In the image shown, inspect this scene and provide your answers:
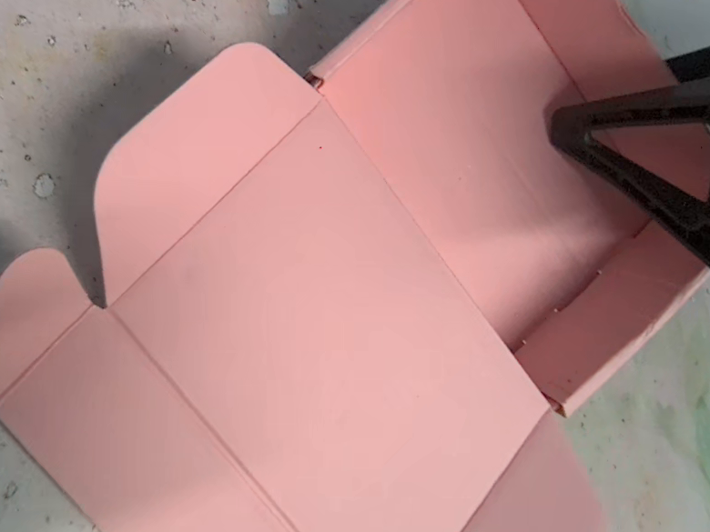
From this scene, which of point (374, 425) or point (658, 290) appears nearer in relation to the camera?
point (374, 425)

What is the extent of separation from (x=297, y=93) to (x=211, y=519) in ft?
0.382

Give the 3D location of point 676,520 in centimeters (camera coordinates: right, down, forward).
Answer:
(15.7, 12.1, 37.5)

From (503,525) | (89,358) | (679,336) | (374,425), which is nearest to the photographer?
(89,358)

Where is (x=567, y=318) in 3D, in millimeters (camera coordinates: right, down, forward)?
(83, 20, 287)

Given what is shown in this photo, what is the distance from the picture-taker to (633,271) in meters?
0.293

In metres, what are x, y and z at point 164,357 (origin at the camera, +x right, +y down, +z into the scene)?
(-0.053, 0.024, 0.161)

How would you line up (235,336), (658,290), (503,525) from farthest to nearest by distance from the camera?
1. (658,290)
2. (503,525)
3. (235,336)

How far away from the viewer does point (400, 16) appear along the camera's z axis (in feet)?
0.831

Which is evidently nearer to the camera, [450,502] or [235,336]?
[235,336]

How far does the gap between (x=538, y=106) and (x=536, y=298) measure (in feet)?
0.255

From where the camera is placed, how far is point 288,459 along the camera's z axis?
183 millimetres

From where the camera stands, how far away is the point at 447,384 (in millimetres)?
217

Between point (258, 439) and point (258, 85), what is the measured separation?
0.095m

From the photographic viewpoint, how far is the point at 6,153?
0.169 m

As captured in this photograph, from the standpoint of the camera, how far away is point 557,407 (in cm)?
24.8

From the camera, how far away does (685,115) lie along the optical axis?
0.797 feet

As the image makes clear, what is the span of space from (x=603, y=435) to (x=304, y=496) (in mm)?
210

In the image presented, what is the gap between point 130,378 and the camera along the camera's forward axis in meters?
0.156

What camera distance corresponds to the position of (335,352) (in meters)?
0.194

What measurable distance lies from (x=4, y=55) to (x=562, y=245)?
0.239 metres

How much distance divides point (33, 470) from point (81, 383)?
0.035 metres

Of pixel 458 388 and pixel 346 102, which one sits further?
pixel 346 102
